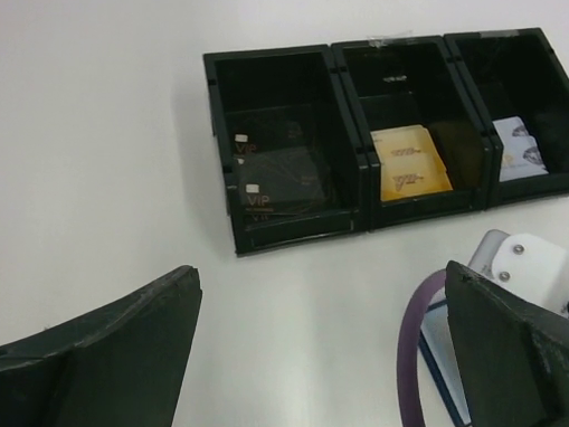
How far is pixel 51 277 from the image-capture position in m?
0.391

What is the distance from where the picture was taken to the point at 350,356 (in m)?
0.374

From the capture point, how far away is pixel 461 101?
0.404 meters

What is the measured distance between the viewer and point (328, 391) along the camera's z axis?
0.360 meters

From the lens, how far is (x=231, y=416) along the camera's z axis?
13.77 inches

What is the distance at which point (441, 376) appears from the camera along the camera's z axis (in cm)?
36.6

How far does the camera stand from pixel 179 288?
0.427ft

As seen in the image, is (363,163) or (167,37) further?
(167,37)

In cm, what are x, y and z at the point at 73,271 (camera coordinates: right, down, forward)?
(-18.4, 5.1, 39.4)

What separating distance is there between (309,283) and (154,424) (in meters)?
0.293

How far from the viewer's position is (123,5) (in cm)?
53.2

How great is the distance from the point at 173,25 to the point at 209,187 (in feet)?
0.727

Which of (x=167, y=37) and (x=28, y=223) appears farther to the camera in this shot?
(x=167, y=37)

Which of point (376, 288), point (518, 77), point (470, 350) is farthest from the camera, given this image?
point (518, 77)

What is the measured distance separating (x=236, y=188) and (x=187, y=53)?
237mm

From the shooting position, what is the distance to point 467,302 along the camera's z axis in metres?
0.120

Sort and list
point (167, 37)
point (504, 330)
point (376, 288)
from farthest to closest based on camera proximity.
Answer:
point (167, 37) > point (376, 288) > point (504, 330)

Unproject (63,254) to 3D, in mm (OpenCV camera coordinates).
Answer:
(-195, 36, 400)

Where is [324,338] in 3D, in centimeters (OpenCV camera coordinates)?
(3.6, 10.9, 37.9)

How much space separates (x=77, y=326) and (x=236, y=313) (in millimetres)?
298

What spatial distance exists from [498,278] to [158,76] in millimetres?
408

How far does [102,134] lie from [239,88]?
0.483 ft
